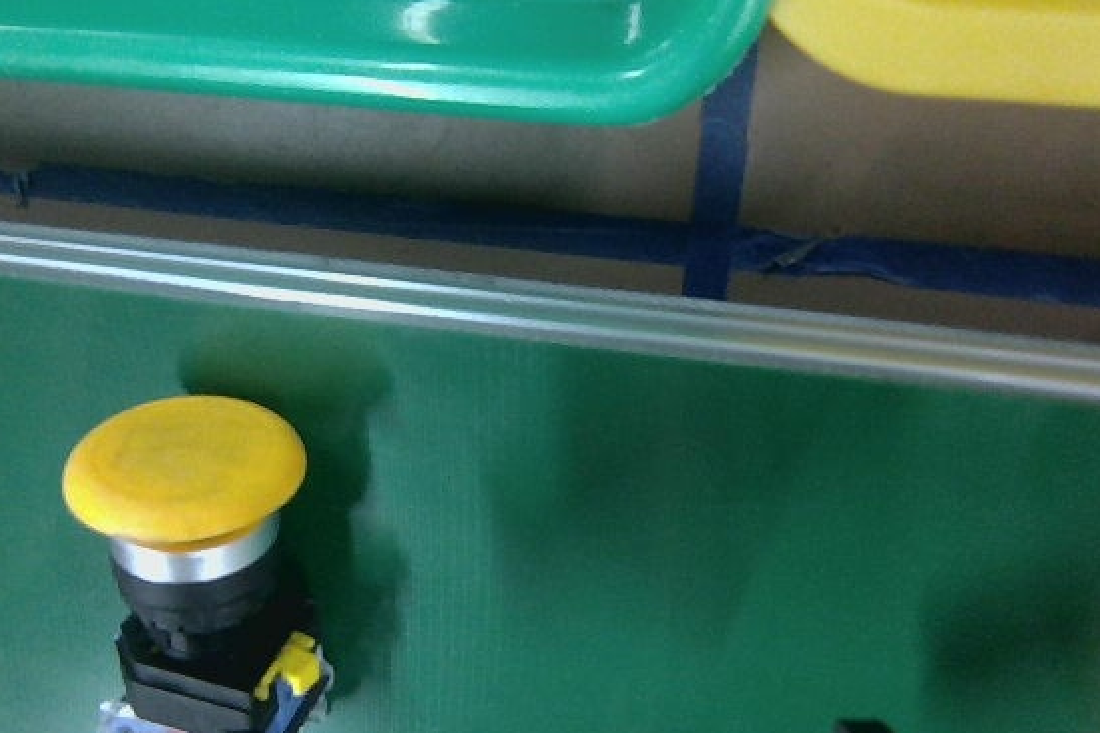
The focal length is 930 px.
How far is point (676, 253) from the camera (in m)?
0.21
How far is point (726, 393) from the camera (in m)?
0.15
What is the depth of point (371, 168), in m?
0.22
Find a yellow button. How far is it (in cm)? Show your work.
Location: (178, 473)
Edges: (64, 473), (303, 473)
Size in the image = 303 - 64 = 239 px
True size: about 4.0 cm
Depth = focal length * true size / size in the image = 930 * 4.0 / 239 = 15.6 cm
